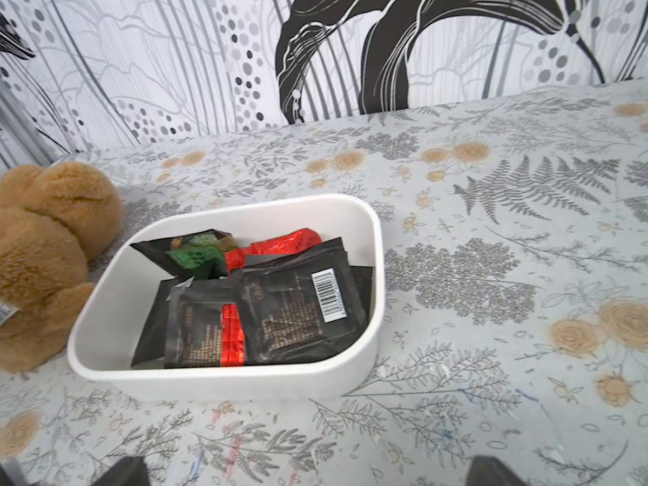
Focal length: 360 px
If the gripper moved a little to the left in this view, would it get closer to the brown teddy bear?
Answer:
yes
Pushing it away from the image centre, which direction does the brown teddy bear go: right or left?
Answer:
left
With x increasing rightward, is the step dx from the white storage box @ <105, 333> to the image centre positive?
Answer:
yes
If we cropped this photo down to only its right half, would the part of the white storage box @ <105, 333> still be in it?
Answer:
no
